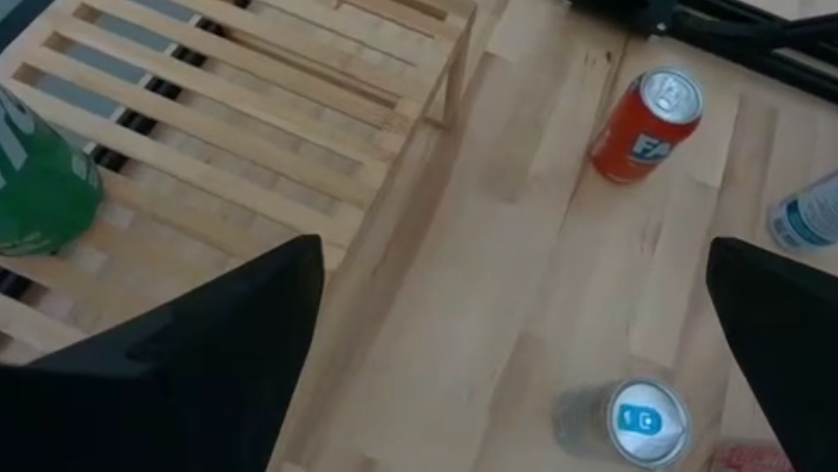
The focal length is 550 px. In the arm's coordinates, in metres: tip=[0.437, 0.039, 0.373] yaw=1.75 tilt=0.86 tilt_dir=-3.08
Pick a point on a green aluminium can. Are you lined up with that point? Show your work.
Green aluminium can: pixel (17, 182)
Going straight down, the gripper lands at: (429, 422)
Offset right in the image ≈ -0.199 m
Offset up in the image ≈ 0.076 m
Image right, in the arm's axes = (cos(yaw), sin(yaw)) = (cos(1.75), sin(1.75)) = (-0.178, 0.984)
Image up, in the arm's axes = (-sin(yaw), cos(yaw)) = (-0.984, -0.178)
Move = offset right × image right + offset up × image up = -0.199 × (-0.178, 0.984) + 0.076 × (-0.984, -0.178) = (-0.039, -0.209) m
New position = tip + move = (0.437, 0.039) + (-0.039, -0.209) = (0.398, -0.170) m
Length of the move = √((-0.039)² + (-0.209)²) = 0.213 m
Lined up (within 0.02 m)? 0.213 ≥ 0.02, so no
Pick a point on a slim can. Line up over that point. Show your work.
Slim can: pixel (653, 121)
Going straight down, the gripper lands at: (429, 422)
Offset right in the image ≈ 0.164 m
Offset up in the image ≈ 0.214 m
Image right, in the arm's axes = (cos(yaw), sin(yaw)) = (cos(1.75), sin(1.75)) = (-0.178, 0.984)
Image up, in the arm's axes = (-sin(yaw), cos(yaw)) = (-0.984, -0.178)
Move = offset right × image right + offset up × image up = 0.164 × (-0.178, 0.984) + 0.214 × (-0.984, -0.178) = (-0.240, 0.123) m
New position = tip + move = (0.437, 0.039) + (-0.240, 0.123) = (0.197, 0.162) m
Length of the move = √((-0.240)² + 0.123²) = 0.270 m
Lined up before the move (within 0.02 m)? 0.270 ≥ 0.02, so no
